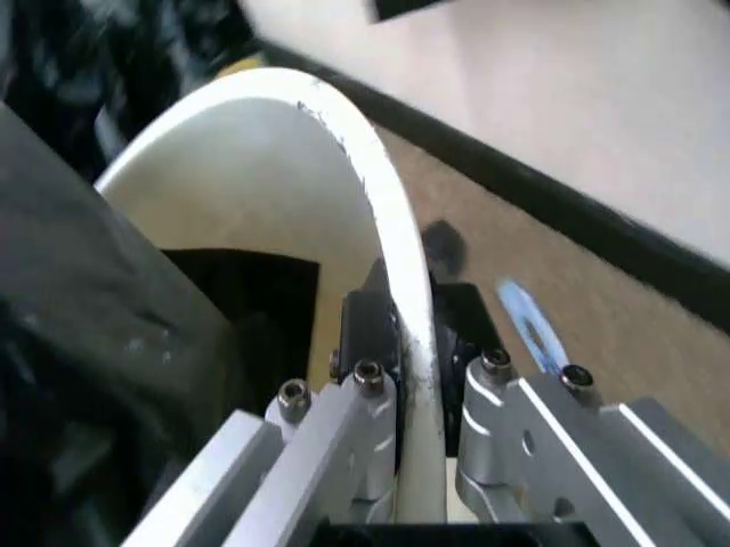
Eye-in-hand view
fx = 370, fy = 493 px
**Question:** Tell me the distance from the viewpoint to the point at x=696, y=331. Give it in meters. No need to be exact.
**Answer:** roughly 0.31 m

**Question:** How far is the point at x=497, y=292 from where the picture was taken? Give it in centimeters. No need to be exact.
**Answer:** roughly 39 cm

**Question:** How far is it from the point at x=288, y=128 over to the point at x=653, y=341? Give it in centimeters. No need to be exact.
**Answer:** roughly 34 cm

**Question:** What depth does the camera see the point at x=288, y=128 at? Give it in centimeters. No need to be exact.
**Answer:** roughly 16 cm

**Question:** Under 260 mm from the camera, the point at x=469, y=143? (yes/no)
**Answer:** no

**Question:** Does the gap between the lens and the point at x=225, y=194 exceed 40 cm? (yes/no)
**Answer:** no

